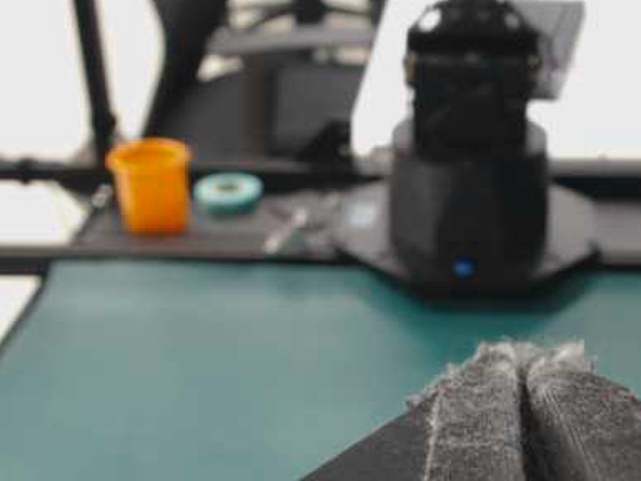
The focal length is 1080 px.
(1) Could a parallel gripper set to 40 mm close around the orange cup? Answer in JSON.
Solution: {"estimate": false}
